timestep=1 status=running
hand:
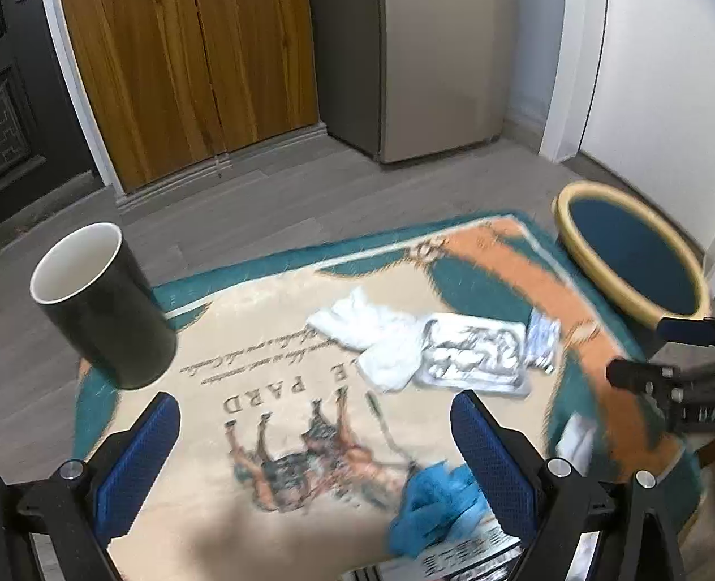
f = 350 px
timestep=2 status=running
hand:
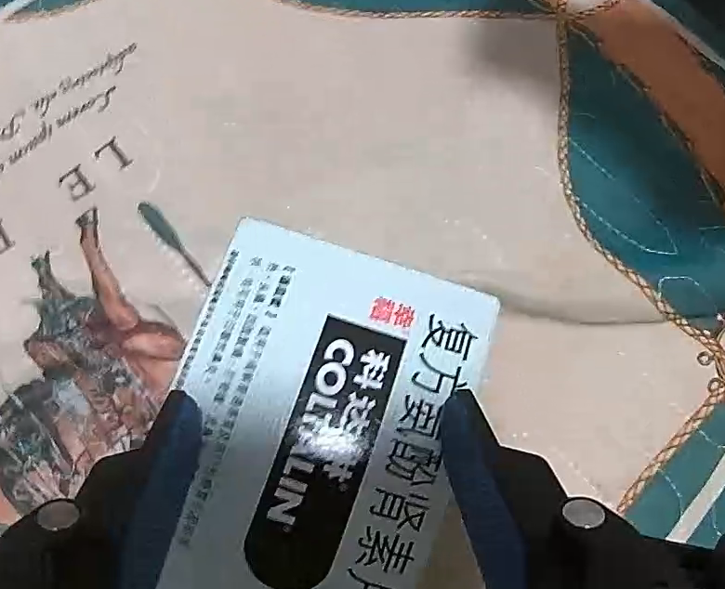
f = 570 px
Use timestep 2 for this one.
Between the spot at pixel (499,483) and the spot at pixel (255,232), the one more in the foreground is the spot at pixel (499,483).
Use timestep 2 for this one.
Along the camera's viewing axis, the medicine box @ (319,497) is 0.125 m out.
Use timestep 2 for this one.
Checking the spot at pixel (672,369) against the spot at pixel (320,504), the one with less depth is the spot at pixel (320,504).
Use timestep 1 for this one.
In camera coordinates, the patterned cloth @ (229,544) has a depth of 0.166 m.
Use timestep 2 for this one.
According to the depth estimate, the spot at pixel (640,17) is 0.224 m from the camera.
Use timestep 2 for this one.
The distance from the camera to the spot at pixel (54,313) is 0.157 m.
